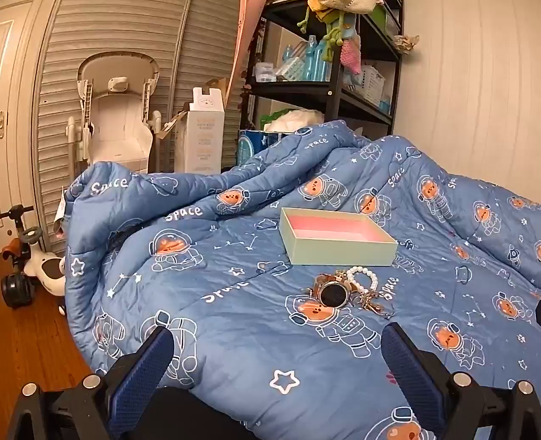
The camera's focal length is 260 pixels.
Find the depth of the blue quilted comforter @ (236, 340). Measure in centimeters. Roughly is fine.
The blue quilted comforter @ (236, 340) sits about 24 centimeters away.

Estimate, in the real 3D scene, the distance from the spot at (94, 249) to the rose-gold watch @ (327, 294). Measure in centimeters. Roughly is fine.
36 centimeters

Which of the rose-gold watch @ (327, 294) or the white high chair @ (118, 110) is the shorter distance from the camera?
The rose-gold watch, it seems.

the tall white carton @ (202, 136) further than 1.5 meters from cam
No.

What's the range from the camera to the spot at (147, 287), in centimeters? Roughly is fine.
Depth: 31 centimeters.

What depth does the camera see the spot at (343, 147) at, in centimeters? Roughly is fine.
71 centimeters or so.

